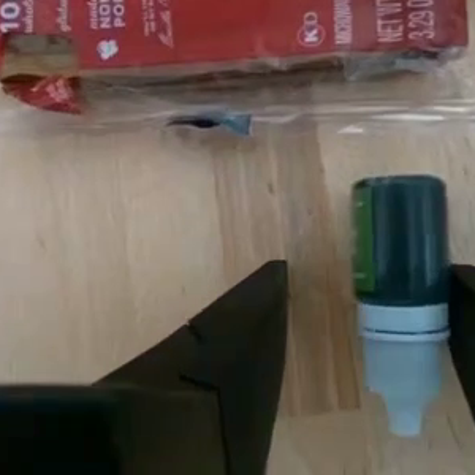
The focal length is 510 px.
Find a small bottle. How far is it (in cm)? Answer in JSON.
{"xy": [401, 211], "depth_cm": 9.0}
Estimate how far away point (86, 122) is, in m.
0.110
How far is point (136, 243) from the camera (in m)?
0.107
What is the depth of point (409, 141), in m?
0.105
